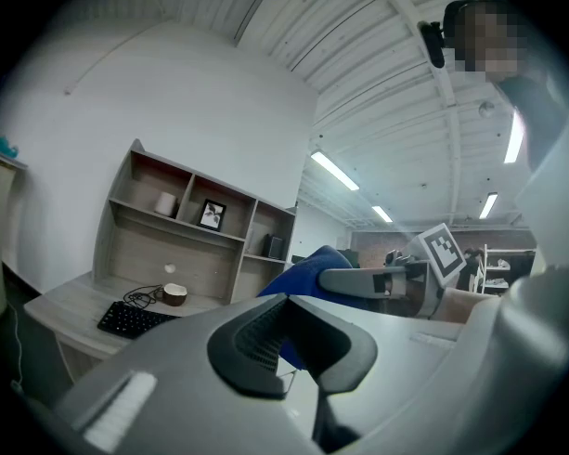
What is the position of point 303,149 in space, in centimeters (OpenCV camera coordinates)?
(16.6, -67.4, 109.6)

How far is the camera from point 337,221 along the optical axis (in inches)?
219.89

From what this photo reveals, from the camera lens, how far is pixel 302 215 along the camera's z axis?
455.5cm

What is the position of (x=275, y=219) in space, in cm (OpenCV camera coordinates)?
(-6.0, -5.1, 89.0)

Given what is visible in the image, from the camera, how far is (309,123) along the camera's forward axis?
1162 millimetres

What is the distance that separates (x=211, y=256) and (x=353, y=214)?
16.307ft

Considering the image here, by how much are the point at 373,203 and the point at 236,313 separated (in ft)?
14.448

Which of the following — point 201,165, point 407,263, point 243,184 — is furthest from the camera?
point 243,184

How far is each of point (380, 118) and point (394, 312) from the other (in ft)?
7.656

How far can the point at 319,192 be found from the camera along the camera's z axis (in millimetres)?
3734

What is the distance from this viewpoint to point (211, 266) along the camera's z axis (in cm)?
66.8

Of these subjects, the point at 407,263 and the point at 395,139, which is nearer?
the point at 407,263

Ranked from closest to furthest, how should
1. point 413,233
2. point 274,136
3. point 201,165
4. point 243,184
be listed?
point 201,165 → point 243,184 → point 274,136 → point 413,233

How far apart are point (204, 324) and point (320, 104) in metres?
2.297

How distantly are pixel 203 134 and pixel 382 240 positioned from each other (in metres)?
6.042

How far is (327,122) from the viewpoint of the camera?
1741 mm

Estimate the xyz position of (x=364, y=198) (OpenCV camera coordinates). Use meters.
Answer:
(2.144, -0.789, 3.408)

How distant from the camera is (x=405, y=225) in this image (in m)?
4.066

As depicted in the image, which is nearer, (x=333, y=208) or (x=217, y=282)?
(x=217, y=282)

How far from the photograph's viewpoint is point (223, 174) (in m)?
0.730

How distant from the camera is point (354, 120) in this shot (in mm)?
1569

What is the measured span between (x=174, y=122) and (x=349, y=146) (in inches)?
95.88

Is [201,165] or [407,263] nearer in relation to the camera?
[407,263]
